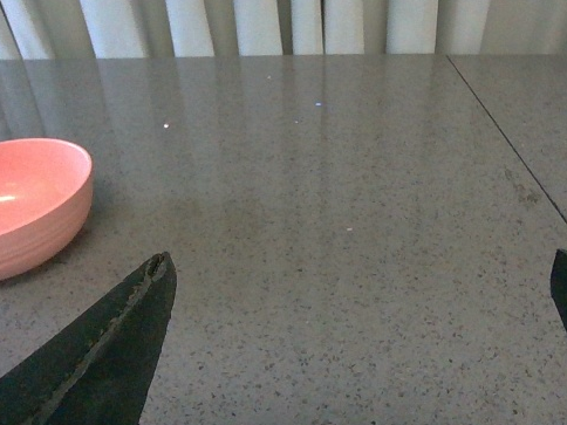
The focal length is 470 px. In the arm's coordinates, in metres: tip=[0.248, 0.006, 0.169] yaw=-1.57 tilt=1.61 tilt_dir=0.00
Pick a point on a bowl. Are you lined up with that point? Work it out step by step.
Bowl: at (13, 198)
Where the gripper would land if it went straight down: below the image
Offset right in the image: about -0.259 m
Offset up in the image: about 0.244 m
Image right, in the arm's axes = (cos(yaw), sin(yaw)) = (cos(-1.57), sin(-1.57)) = (0.001, -1.000)
Image up, in the arm's axes = (-sin(yaw), cos(yaw)) = (1.000, 0.001)
Move = offset right * image right + offset up * image up = -0.259 * (0.001, -1.000) + 0.244 * (1.000, 0.001) = (0.244, 0.259) m
Target = tip + move = (0.248, 0.006) + (0.244, 0.259) = (0.492, 0.265) m
Distance to move = sqrt(0.244^2 + 0.259^2) = 0.356 m
Lined up (within 0.02 m)? 0.356 >= 0.02, so no
